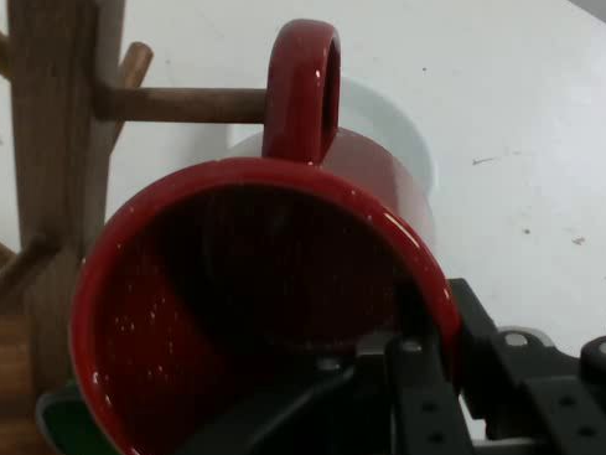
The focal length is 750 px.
Looking through the camera, point (99, 269) is about 17 cm away.
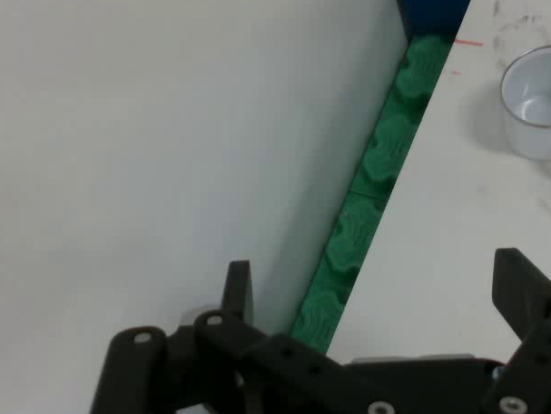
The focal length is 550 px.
Looking through the camera, the white mug at pixel (537, 103) is about 57 cm away.
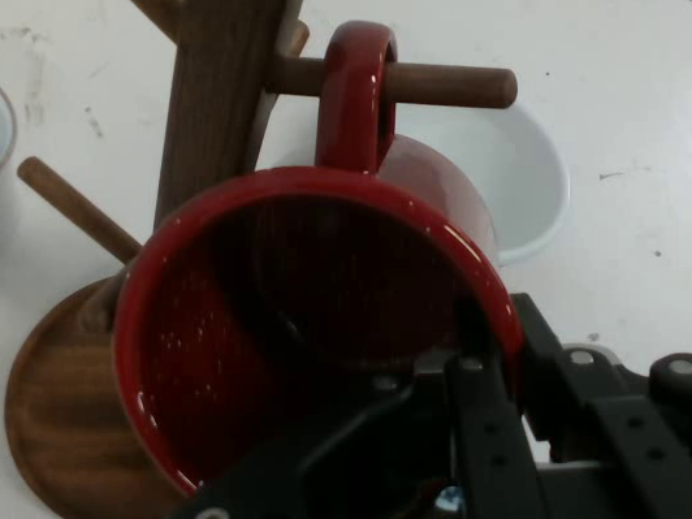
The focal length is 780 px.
Looking through the camera, the red mug at pixel (279, 327) is about 25 cm away.
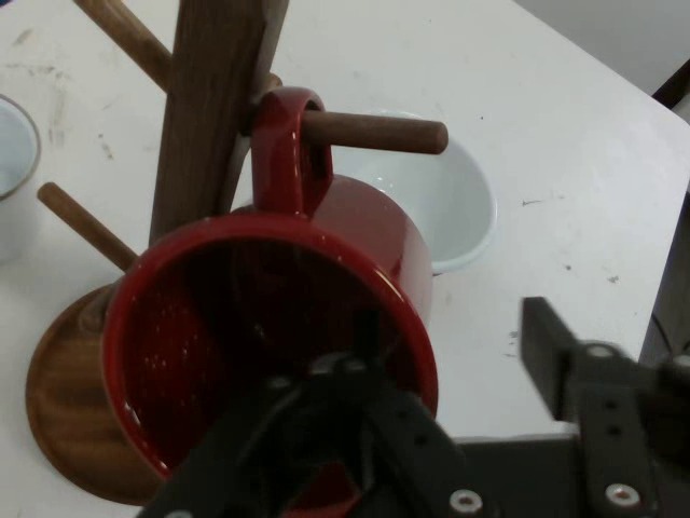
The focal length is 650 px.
Looking through the camera, the peg at pixel (373, 132) is about 18 cm away.
